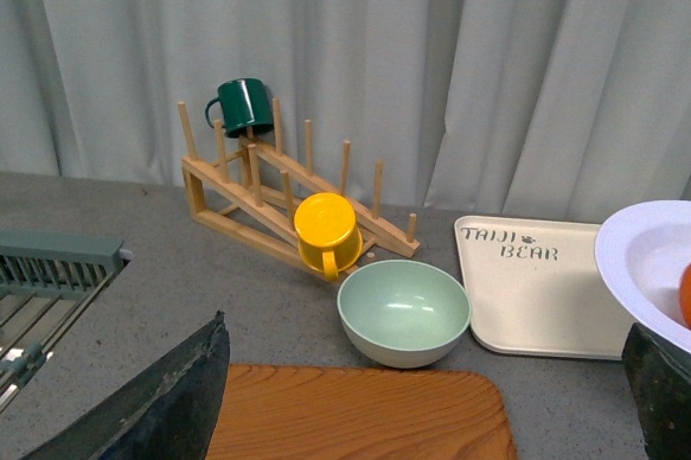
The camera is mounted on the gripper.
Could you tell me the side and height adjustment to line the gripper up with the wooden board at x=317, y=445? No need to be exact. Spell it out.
Left six centimetres, down twenty-seven centimetres
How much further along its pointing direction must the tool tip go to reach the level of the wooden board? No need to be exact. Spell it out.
Eighteen centimetres
